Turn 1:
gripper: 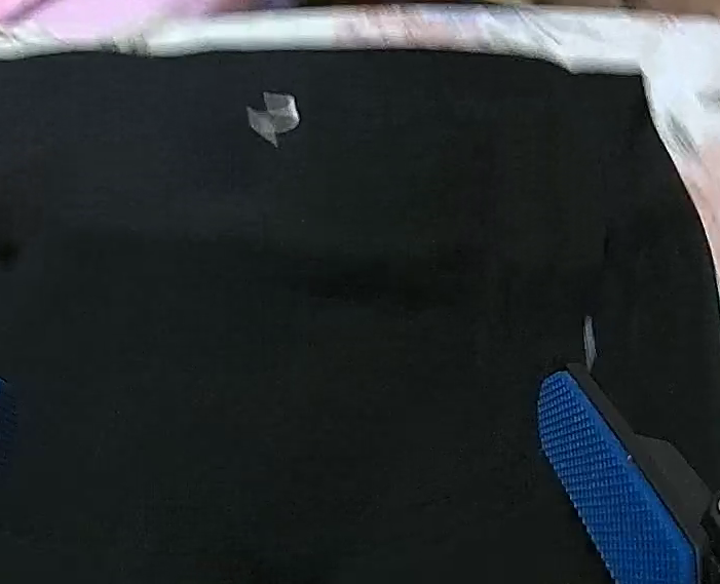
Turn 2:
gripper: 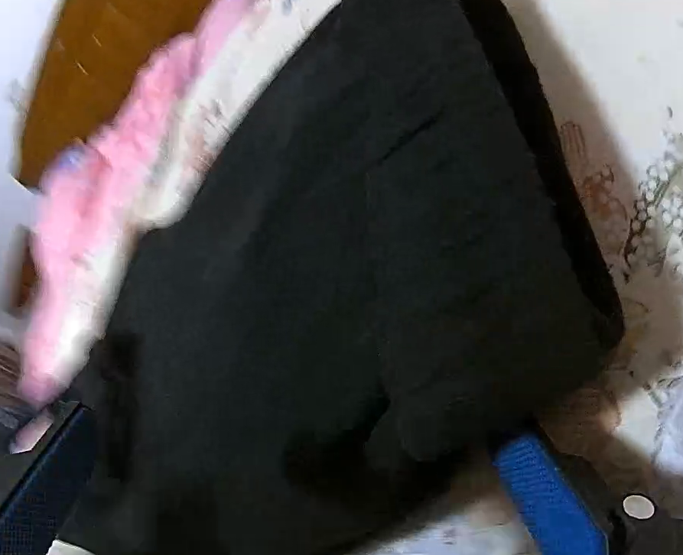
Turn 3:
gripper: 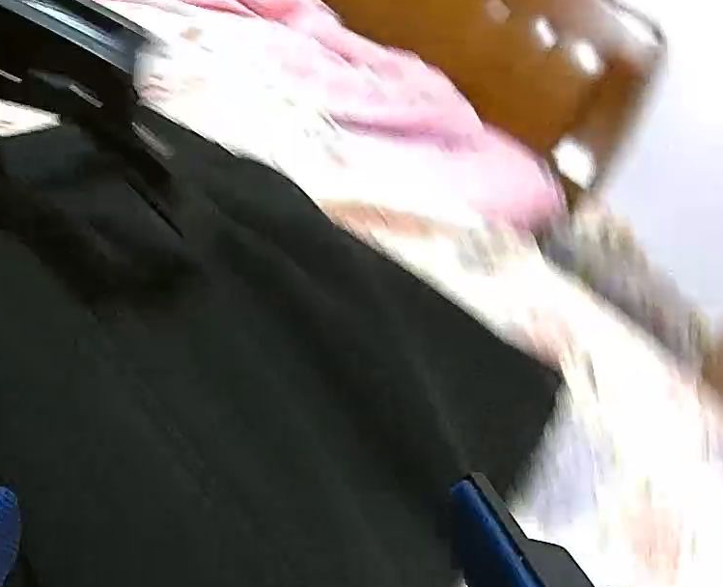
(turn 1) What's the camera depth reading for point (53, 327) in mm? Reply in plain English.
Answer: The depth is 263 mm.
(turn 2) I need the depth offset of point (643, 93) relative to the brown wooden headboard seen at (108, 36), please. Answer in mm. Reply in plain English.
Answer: Estimated -1495 mm.
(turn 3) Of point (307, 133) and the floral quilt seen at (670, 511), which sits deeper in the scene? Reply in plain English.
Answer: Point (307, 133) is further.
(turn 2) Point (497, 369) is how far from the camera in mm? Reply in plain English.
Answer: Roughly 84 mm.
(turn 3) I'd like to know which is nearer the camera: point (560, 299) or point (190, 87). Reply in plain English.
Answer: The nearer one is point (560, 299).
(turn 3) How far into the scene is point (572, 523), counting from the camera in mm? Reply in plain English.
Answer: The camera is 284 mm from point (572, 523).
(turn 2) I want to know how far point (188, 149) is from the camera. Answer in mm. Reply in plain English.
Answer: The camera is 408 mm from point (188, 149).
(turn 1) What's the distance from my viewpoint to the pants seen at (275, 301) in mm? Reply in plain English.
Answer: It's about 267 mm away.
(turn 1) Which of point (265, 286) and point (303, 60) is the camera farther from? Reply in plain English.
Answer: Probably point (303, 60).
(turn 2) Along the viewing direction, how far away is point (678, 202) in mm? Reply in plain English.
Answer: Approximately 79 mm.
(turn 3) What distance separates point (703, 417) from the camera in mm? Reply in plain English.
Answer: Looks like 454 mm.
